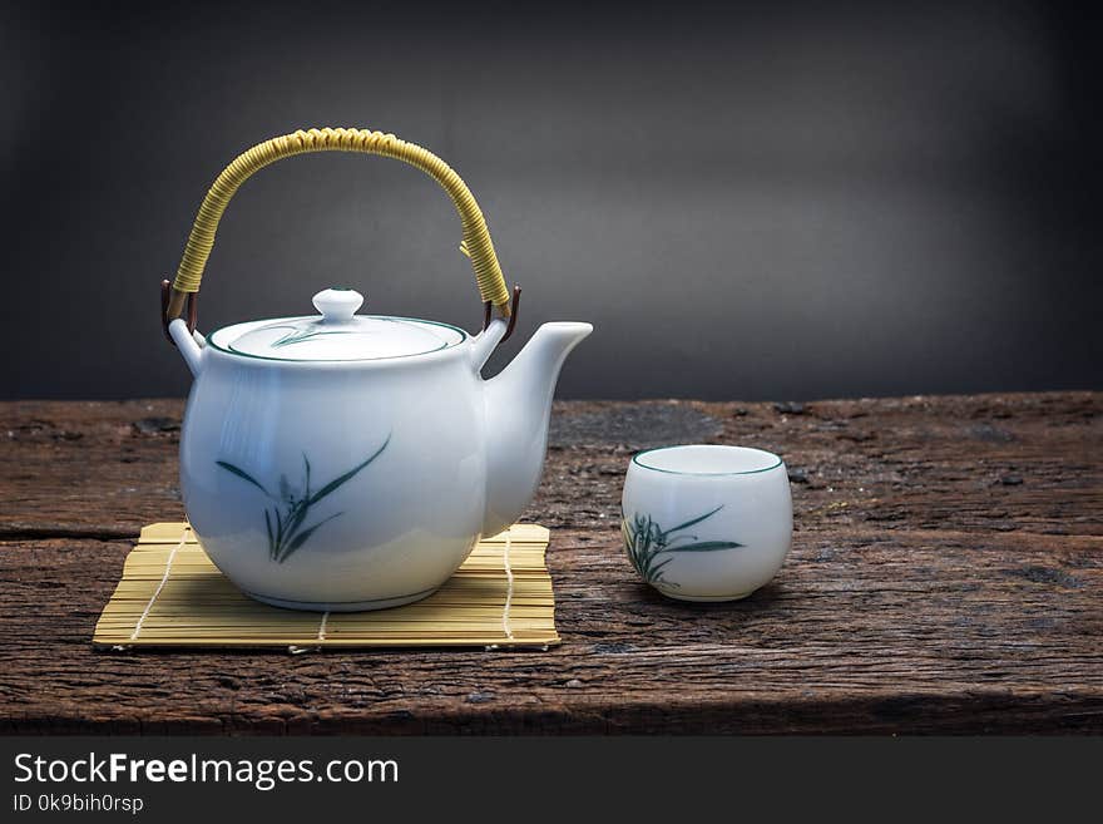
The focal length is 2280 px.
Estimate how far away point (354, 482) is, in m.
0.90
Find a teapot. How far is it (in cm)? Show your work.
Location: (357, 419)
Edges: (342, 607), (380, 133)
Apparent size = sqrt((380 - 342)**2 + (607 - 133)**2) = 476 px
True size ~ 19.1 cm
Distance from the camera = focal length * true size / apparent size = 2280 * 19.1 / 476 = 91.5 cm
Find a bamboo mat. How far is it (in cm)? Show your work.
Location: (232, 617)
Edges: (108, 602), (552, 602)
Apparent size = 552 - 108 = 444 px
True size ~ 18.3 cm
Distance from the camera = focal length * true size / apparent size = 2280 * 18.3 / 444 = 94.0 cm
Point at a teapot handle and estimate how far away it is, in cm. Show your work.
Location: (335, 143)
Edges: (199, 211), (475, 203)
Apparent size = sqrt((475 - 199)**2 + (211 - 203)**2) = 276 px
True size ~ 11.4 cm
Distance from the camera = focal length * true size / apparent size = 2280 * 11.4 / 276 = 94.2 cm
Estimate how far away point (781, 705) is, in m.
0.86
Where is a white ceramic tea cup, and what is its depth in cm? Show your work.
Location: (706, 519)
Edges: (622, 517), (791, 523)
Apparent size = sqrt((791 - 622)**2 + (523 - 517)**2) = 169 px
True size ~ 7.0 cm
Distance from the camera = focal length * true size / apparent size = 2280 * 7.0 / 169 = 94.4 cm
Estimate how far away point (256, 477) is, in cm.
89.8
